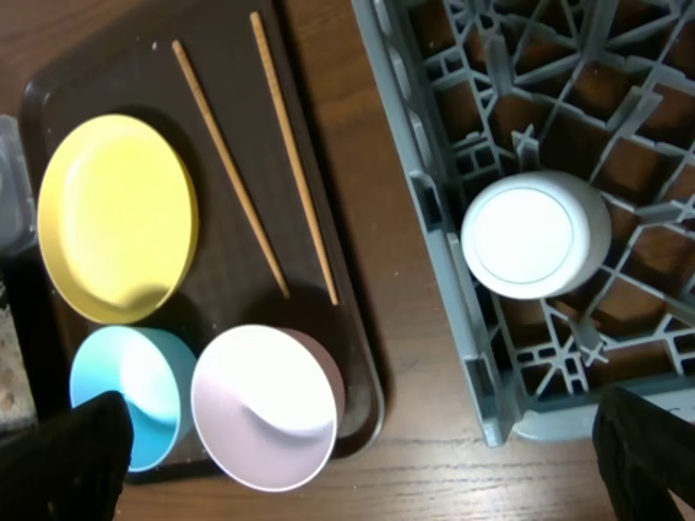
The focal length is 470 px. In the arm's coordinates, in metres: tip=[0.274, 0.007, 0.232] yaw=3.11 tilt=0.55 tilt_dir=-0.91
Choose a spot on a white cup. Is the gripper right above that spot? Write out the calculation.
White cup: at (536, 230)
Where the gripper would land: (461, 326)
Error right in the image ~ 0.034 m
Error up in the image ~ 0.046 m
Image right, in the arm's axes = (cos(yaw), sin(yaw)) = (cos(3.11), sin(3.11)) = (-1.000, 0.032)
Image up, in the arm's axes = (-sin(yaw), cos(yaw)) = (-0.032, -1.000)
Move = error right * image right + error up * image up = 0.034 * (-1.000, 0.032) + 0.046 * (-0.032, -1.000) = (-0.035, -0.045) m
Goal = tip + move = (0.274, 0.007) + (-0.035, -0.045) = (0.239, -0.038) m
Length of the move = sqrt((-0.035)**2 + (-0.045)**2) = 0.057 m
Lined up (within 0.02 m)? 0.057 >= 0.02, so no
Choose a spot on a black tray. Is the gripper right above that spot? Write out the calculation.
Black tray: at (118, 74)
Where the gripper would land: (461, 326)
Error right in the image ~ -0.326 m
Error up in the image ~ 0.197 m
Image right, in the arm's axes = (cos(yaw), sin(yaw)) = (cos(3.11), sin(3.11)) = (-1.000, 0.032)
Image up, in the arm's axes = (-sin(yaw), cos(yaw)) = (-0.032, -1.000)
Move = error right * image right + error up * image up = -0.326 * (-1.000, 0.032) + 0.197 * (-0.032, -1.000) = (0.320, -0.207) m
Goal = tip + move = (0.274, 0.007) + (0.320, -0.207) = (0.594, -0.200) m
Length of the move = sqrt(0.320**2 + (-0.207)**2) = 0.381 m
Lined up (within 0.02 m)? 0.381 >= 0.02, so no
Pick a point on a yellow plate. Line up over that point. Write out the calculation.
Yellow plate: at (118, 200)
Where the gripper would land: (461, 326)
Error right in the image ~ -0.326 m
Error up in the image ~ 0.081 m
Image right, in the arm's axes = (cos(yaw), sin(yaw)) = (cos(3.11), sin(3.11)) = (-1.000, 0.032)
Image up, in the arm's axes = (-sin(yaw), cos(yaw)) = (-0.032, -1.000)
Move = error right * image right + error up * image up = -0.326 * (-1.000, 0.032) + 0.081 * (-0.032, -1.000) = (0.323, -0.091) m
Goal = tip + move = (0.274, 0.007) + (0.323, -0.091) = (0.597, -0.084) m
Length of the move = sqrt(0.323**2 + (-0.091)**2) = 0.336 m
Lined up to begin with (within 0.02 m)? 0.336 >= 0.02, so no
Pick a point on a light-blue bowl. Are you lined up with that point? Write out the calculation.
Light-blue bowl: at (133, 361)
Where the gripper would land: (461, 326)
Error right in the image ~ -0.300 m
Error up in the image ~ -0.064 m
Image right, in the arm's axes = (cos(yaw), sin(yaw)) = (cos(3.11), sin(3.11)) = (-1.000, 0.032)
Image up, in the arm's axes = (-sin(yaw), cos(yaw)) = (-0.032, -1.000)
Move = error right * image right + error up * image up = -0.300 * (-1.000, 0.032) + (-0.064) * (-0.032, -1.000) = (0.302, 0.054) m
Goal = tip + move = (0.274, 0.007) + (0.302, 0.054) = (0.576, 0.061) m
Length of the move = sqrt(0.302**2 + 0.054**2) = 0.307 m
Lined up (within 0.02 m)? 0.307 >= 0.02, so no
